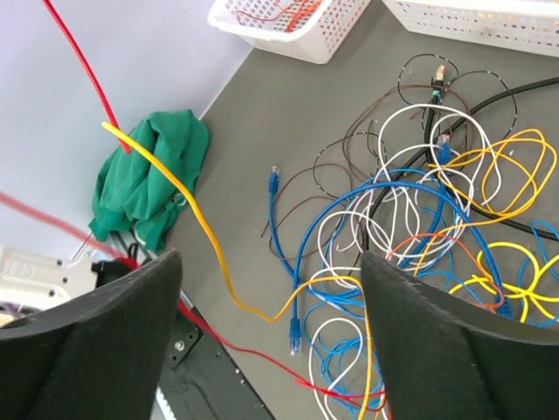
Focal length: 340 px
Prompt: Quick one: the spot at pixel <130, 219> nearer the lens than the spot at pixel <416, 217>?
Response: no

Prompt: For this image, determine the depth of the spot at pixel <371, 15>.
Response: around 54.5 centimeters

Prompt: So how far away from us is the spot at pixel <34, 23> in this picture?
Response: around 52.2 centimeters

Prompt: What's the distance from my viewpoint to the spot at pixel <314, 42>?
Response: around 49.8 centimeters

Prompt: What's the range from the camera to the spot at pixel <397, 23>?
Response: around 51.1 centimeters

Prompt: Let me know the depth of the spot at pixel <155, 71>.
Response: around 66.3 centimeters

